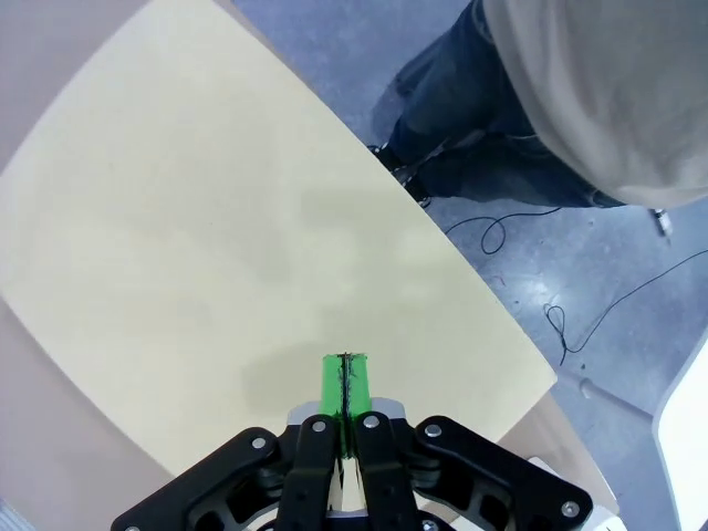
- depth to the point at <331, 25>: 1.2 m
- depth reading for the point at <517, 231>: 1.3 m
- distance the point at <690, 235> to the point at <633, 305>: 0.5 m
- estimated 3D distance, the point at <601, 235> to the point at <331, 25>: 1.2 m
- the point at <622, 224> z-depth: 1.2 m
- estimated depth of the point at <633, 305>: 1.3 m
- camera depth of the point at <38, 488>: 0.4 m
- the point at <601, 235> z-depth: 1.3 m
